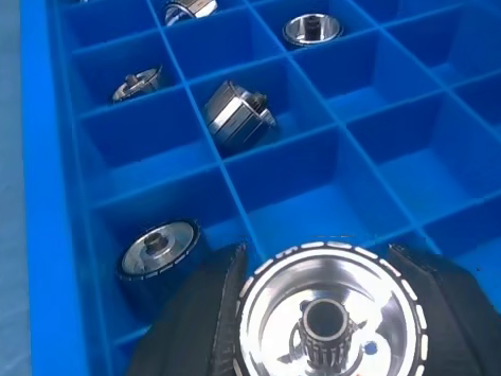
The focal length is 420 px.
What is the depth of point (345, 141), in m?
0.17
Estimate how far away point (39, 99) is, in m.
0.17
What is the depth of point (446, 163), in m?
0.19
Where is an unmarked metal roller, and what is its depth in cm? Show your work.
Location: (333, 344)
Edges: (238, 334), (427, 347)
Apparent span = sqrt((427 - 238)^2 + (347 - 334)^2) = 189 px
Actual span ≈ 3.5 cm
Distance from the camera = focal length * actual span / apparent span = 420 * 3.5 / 189 = 7.8 cm
